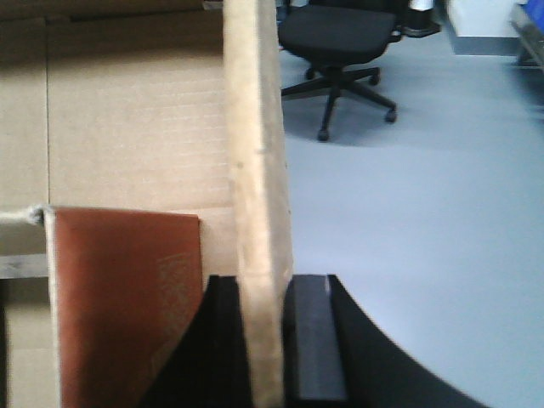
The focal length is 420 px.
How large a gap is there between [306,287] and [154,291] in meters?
0.14

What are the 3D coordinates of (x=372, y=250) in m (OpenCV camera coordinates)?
(0.308, 0.181, 1.291)

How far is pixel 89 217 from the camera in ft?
0.54

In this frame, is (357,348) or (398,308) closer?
(357,348)

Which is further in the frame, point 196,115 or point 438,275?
point 438,275

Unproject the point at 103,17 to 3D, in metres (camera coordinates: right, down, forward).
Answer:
(-0.118, -0.122, 0.296)

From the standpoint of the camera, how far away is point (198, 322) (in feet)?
0.29

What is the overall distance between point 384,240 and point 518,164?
58.7 cm

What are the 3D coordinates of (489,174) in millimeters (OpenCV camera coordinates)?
(747, -58, 1462)

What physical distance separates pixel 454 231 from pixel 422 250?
136mm

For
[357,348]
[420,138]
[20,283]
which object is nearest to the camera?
[357,348]

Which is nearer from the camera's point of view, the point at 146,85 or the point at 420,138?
the point at 146,85

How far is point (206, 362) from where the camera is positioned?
0.249ft

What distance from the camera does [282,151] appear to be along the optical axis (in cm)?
13.6

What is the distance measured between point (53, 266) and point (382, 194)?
4.383 ft

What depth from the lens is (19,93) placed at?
300 mm

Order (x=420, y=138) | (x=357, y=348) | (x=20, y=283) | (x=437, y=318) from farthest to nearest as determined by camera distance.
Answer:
1. (x=420, y=138)
2. (x=437, y=318)
3. (x=20, y=283)
4. (x=357, y=348)

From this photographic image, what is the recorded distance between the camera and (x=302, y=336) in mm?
87

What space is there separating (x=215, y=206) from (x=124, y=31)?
0.454ft

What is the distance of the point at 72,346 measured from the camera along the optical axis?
0.528ft

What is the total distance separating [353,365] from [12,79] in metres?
0.32

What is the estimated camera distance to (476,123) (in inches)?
62.83

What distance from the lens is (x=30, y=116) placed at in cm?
29.6
